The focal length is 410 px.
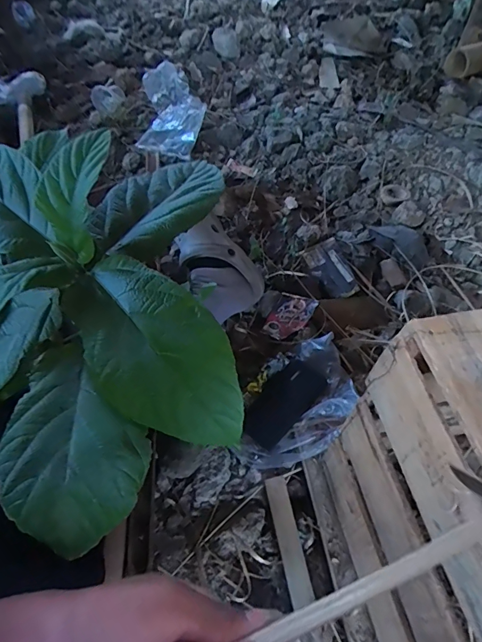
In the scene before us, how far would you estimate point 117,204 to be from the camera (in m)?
0.470

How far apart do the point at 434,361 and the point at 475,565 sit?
0.503 feet

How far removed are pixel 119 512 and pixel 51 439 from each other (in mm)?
95

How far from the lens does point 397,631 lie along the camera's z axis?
0.464 meters

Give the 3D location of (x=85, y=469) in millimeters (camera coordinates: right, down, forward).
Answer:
(-144, 137, 382)

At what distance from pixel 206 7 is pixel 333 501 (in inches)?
60.99

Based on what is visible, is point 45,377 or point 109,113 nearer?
point 45,377

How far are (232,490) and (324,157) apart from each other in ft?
2.643

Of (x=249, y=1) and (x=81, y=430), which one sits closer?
(x=81, y=430)

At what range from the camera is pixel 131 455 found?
0.390m

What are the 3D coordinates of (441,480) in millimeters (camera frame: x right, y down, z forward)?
(164, 131, 339)

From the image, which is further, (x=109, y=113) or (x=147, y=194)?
(x=109, y=113)

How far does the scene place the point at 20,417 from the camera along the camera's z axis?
38.2 cm

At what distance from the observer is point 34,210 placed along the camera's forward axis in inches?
15.70

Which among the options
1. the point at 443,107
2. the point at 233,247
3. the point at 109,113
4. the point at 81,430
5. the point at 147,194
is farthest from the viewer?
the point at 443,107

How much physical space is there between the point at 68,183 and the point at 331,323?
1.816ft

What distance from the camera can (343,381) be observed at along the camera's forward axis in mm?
713

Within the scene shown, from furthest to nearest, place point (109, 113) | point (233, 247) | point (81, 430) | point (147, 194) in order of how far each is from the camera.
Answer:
point (109, 113)
point (233, 247)
point (147, 194)
point (81, 430)

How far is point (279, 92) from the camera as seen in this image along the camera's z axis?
118.7 cm

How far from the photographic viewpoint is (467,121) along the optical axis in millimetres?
1145

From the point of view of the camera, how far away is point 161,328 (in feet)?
1.213

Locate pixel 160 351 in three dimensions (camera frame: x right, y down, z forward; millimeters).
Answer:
(-72, 27, 368)

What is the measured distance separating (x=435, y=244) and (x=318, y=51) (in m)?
0.771
